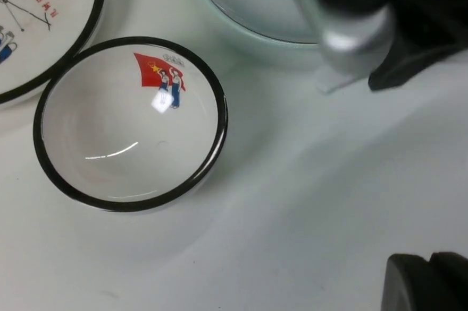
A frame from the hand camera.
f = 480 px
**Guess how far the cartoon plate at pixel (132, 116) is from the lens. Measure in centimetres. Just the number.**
32.9

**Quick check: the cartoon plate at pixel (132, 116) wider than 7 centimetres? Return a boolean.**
True

